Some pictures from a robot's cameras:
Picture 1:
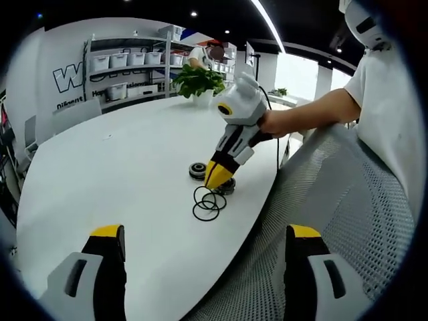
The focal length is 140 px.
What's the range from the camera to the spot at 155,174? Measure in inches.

11.9 inches

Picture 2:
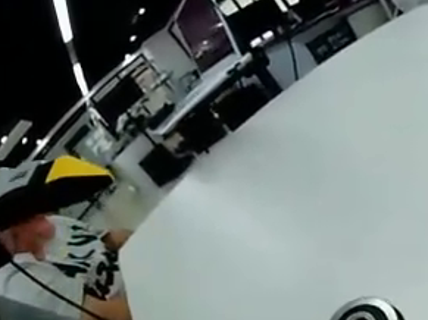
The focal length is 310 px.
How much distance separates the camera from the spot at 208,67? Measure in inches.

33.9 inches

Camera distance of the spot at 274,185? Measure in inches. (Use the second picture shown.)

13.7 inches

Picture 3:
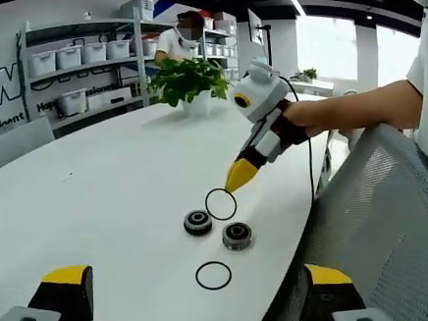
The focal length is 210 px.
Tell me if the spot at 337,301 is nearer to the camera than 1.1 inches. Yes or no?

no

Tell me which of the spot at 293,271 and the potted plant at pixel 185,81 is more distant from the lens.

the potted plant at pixel 185,81

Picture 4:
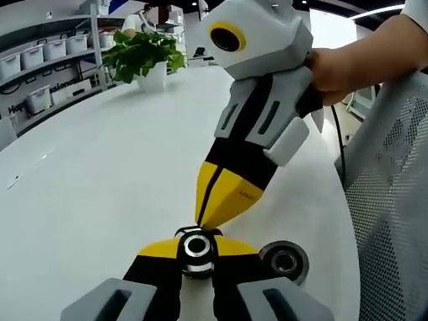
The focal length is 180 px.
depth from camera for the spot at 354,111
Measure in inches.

110.1 inches

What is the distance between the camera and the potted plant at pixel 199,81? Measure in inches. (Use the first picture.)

31.2 inches

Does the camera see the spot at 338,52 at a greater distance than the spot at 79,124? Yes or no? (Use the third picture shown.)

yes

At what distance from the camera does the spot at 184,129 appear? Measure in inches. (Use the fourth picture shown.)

13.3 inches

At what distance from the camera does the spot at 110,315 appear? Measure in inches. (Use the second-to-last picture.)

6.7 inches

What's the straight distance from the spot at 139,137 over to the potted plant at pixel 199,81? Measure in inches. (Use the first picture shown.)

22.6 inches

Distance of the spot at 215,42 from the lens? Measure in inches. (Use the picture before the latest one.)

165.0 inches

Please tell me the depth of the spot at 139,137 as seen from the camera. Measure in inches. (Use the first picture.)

18.0 inches

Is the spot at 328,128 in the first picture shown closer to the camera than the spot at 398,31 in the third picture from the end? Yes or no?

yes

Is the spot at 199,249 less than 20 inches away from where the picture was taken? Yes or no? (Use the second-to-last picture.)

yes

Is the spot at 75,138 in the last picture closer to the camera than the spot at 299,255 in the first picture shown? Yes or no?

no

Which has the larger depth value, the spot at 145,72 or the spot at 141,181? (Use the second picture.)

the spot at 145,72

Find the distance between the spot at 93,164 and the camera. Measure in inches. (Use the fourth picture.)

9.9 inches

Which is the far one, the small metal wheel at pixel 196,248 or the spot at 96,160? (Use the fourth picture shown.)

the spot at 96,160

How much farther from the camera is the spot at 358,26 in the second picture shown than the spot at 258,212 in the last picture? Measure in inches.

67.5 inches

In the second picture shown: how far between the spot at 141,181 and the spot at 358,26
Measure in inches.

107.1 inches

